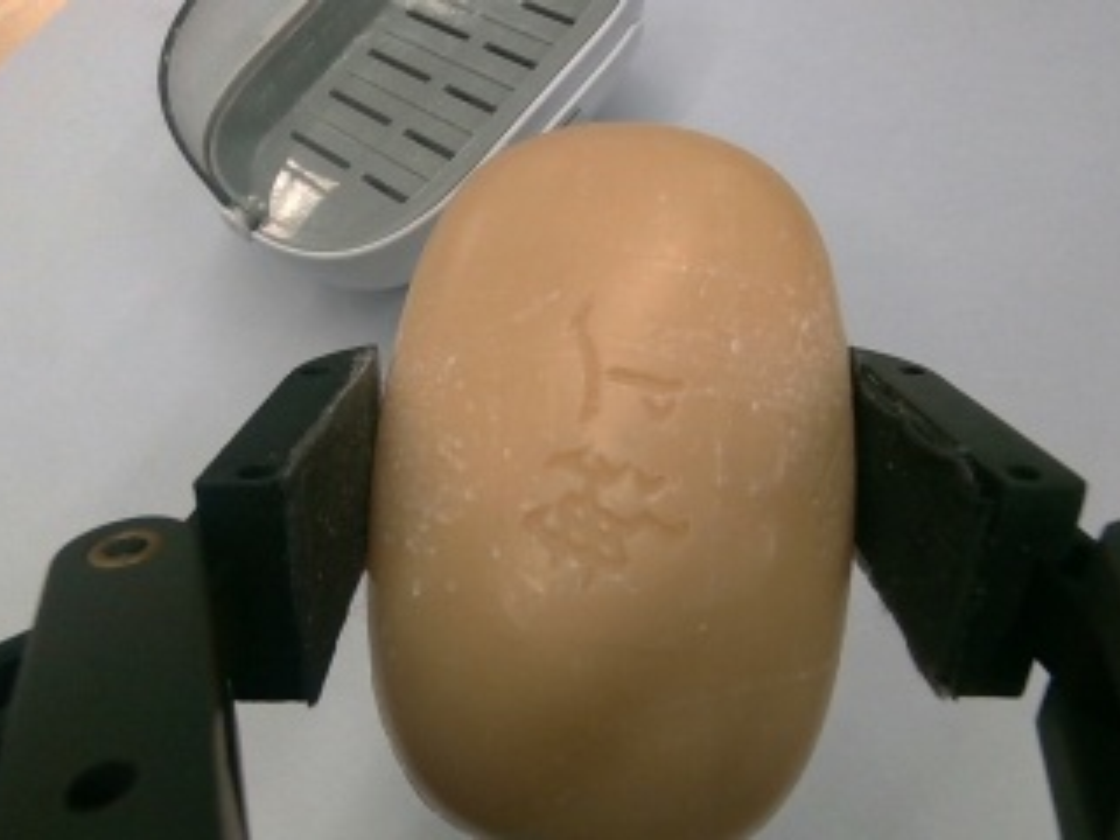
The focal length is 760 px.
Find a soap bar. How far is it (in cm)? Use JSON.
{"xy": [614, 481], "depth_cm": 7.9}
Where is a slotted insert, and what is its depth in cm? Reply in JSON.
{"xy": [383, 92], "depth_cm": 20.4}
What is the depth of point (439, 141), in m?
0.192
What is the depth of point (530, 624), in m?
0.077
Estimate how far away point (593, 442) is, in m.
0.080
